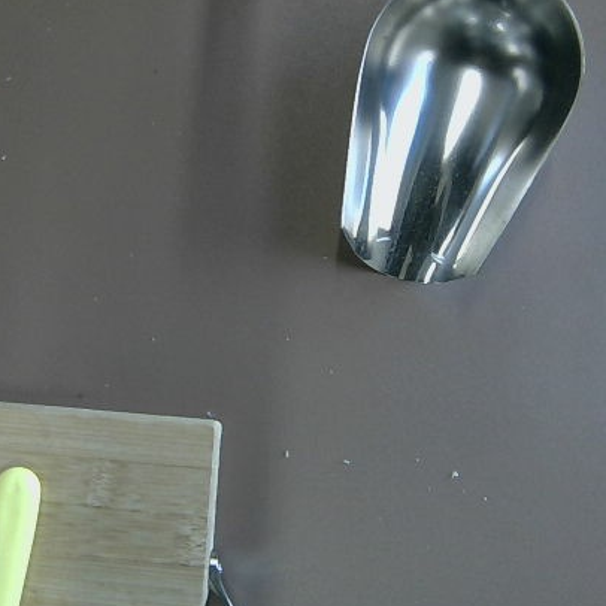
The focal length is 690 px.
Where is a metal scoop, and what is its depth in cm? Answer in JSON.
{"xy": [458, 184], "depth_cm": 32.5}
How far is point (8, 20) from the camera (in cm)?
36.8
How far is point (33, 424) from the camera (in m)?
0.328
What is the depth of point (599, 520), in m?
0.325
